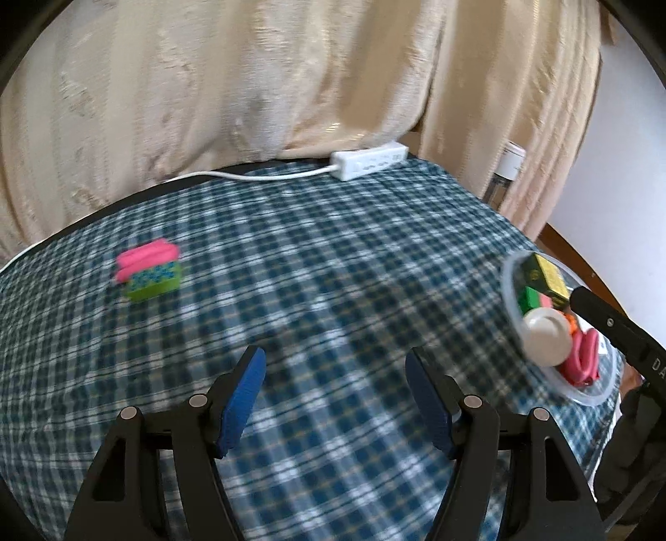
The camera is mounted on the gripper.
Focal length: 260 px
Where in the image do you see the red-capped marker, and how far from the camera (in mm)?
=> not in view
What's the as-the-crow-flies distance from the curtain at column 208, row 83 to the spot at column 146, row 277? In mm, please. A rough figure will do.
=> 281 millimeters
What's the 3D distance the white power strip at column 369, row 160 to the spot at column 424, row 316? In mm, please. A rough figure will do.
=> 300 millimeters
